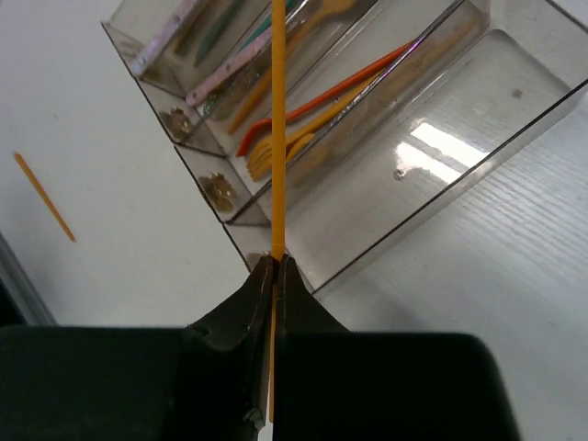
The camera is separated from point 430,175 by 0.257 m.
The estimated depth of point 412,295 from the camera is 0.261 m.
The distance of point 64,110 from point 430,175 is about 0.465 m.
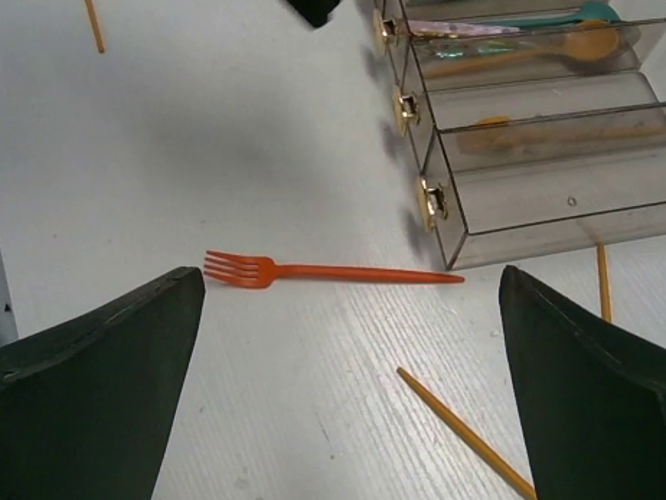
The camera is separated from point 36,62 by 0.474 m.
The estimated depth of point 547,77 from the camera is 0.468 m.
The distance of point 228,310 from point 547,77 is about 0.327 m.
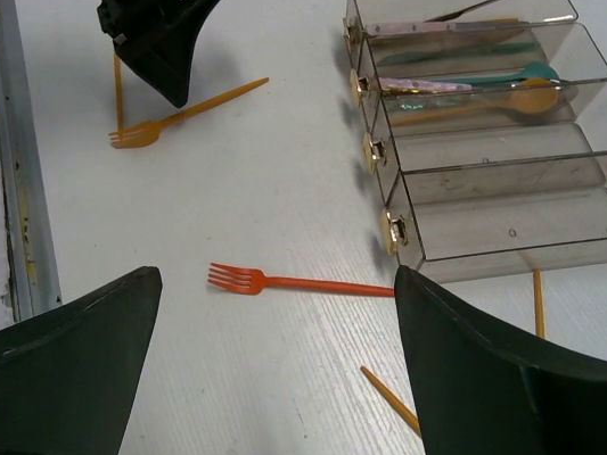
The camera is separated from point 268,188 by 0.428 m.
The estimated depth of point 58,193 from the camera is 0.422 m.
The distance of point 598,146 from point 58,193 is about 0.530 m.
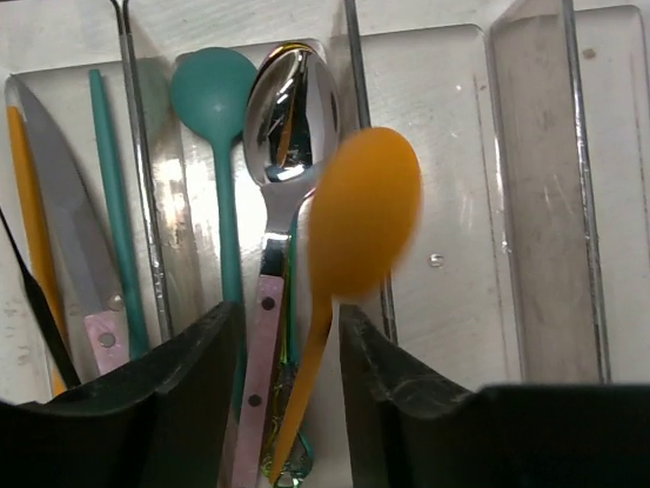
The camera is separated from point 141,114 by 0.158 m.
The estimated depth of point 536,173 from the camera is 0.205 m.
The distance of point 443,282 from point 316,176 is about 0.083 m.
